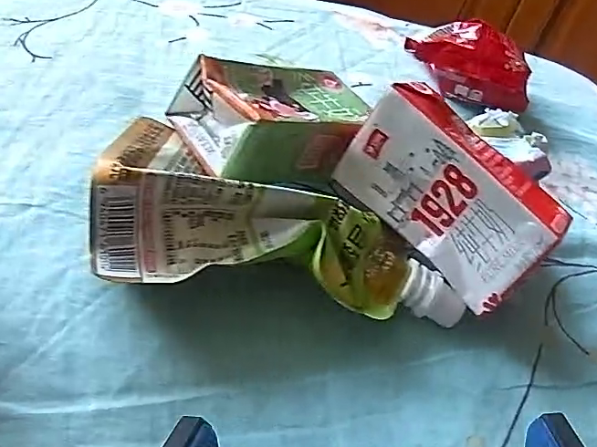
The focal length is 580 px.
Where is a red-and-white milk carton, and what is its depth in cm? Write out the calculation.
Position in the image: (455, 202)
Edges: (369, 115), (526, 277)
Apparent span = sqrt((526 - 369)^2 + (277 - 115)^2) = 226 px
True span ≈ 8.8 cm
Distance = focal length * true span / apparent span = 580 * 8.8 / 226 = 22.6 cm
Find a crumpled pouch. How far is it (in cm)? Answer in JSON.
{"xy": [200, 221], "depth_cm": 20.2}
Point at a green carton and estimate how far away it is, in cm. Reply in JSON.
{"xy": [273, 111], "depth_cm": 22.0}
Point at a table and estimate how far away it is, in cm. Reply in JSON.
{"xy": [17, 403], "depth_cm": 16.1}
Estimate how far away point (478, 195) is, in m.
0.214
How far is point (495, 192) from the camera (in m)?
0.210
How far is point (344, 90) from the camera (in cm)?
27.2
